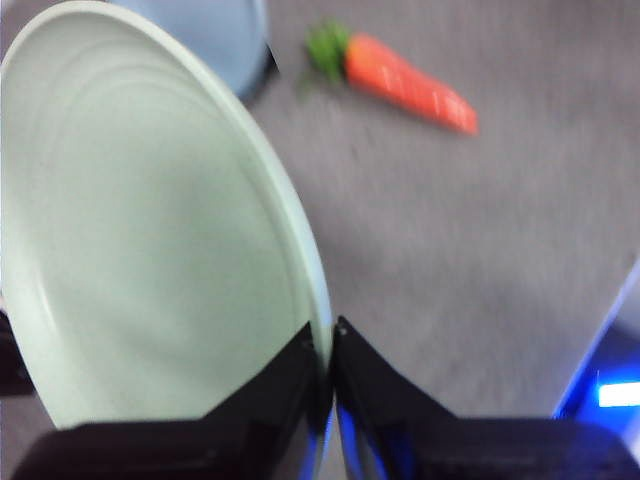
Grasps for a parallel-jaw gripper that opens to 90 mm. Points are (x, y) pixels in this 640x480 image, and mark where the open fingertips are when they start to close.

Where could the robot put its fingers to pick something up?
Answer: [[363, 106], [405, 57]]

